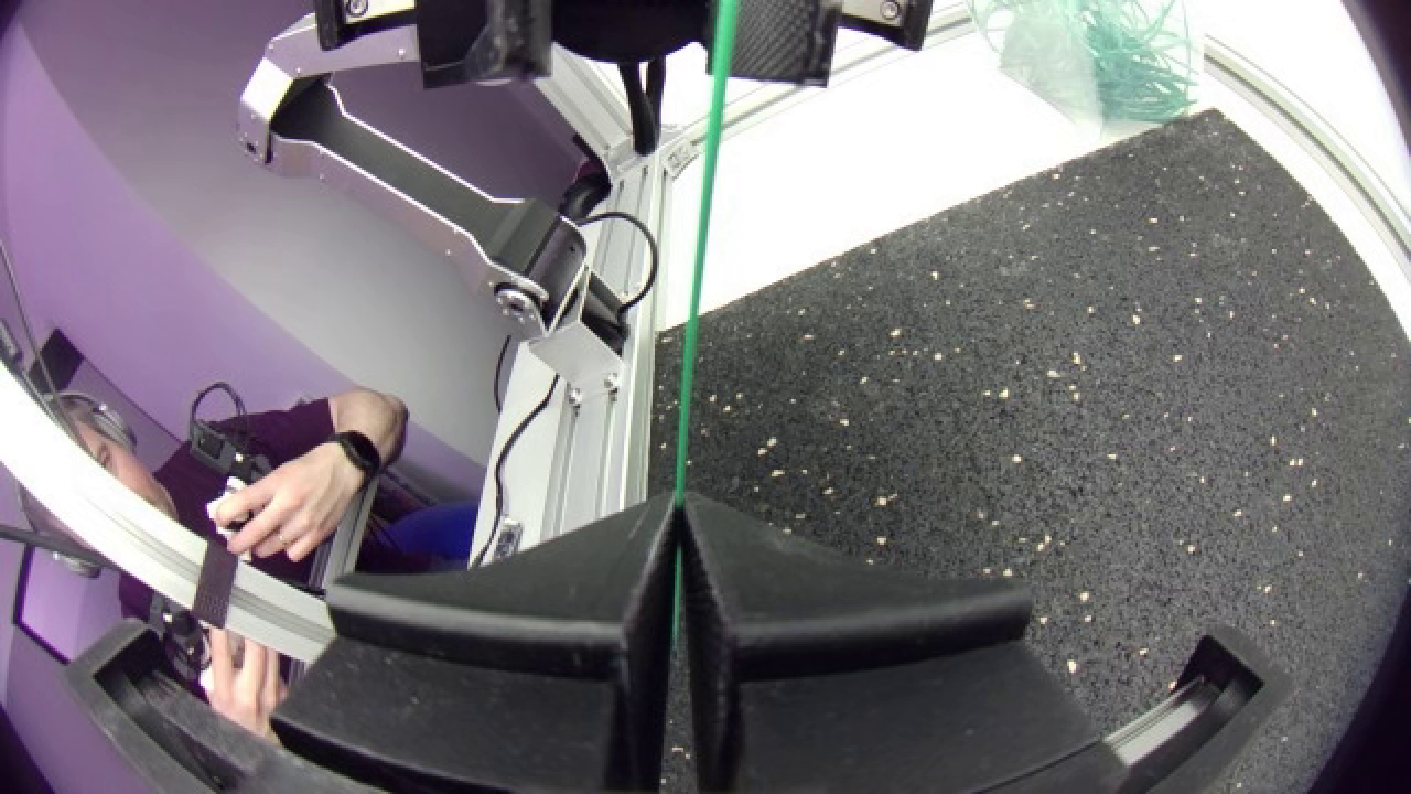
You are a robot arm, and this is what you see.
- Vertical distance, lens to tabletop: 248 millimetres.
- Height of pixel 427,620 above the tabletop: 226 millimetres.
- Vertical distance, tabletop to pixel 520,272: 143 millimetres.
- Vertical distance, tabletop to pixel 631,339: 28 millimetres.
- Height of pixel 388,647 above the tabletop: 226 millimetres.
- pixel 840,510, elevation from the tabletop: 0 millimetres.
